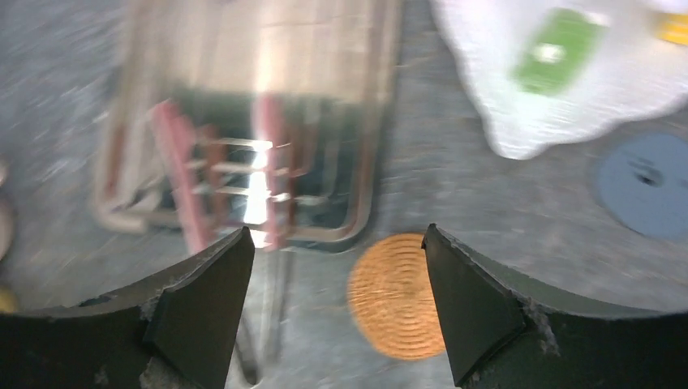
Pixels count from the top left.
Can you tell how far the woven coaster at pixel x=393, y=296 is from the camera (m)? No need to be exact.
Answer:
0.28 m.
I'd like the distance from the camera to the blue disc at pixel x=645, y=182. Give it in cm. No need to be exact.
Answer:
28 cm.
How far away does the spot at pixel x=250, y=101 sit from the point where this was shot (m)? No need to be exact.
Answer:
0.32 m.
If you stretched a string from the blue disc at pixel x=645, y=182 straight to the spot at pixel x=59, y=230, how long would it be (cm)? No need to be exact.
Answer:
51 cm.
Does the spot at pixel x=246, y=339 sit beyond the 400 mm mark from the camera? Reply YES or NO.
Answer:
NO.
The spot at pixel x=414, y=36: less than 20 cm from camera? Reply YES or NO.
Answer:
NO.
